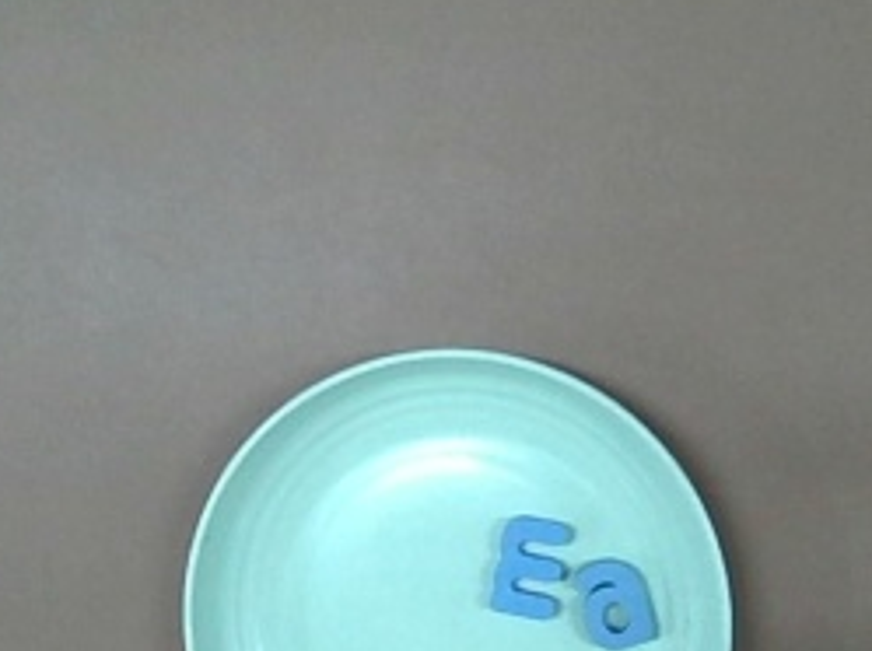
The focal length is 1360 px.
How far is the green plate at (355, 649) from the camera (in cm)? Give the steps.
Physical span ≈ 19.9 cm
Opposite edges: (187, 619), (730, 619)
Apparent span = 730 - 187 = 543 px
Depth = focal length * physical span / apparent span = 1360 * 19.9 / 543 = 49.8 cm
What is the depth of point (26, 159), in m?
0.516
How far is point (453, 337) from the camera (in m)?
0.503
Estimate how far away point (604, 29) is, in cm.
48.2
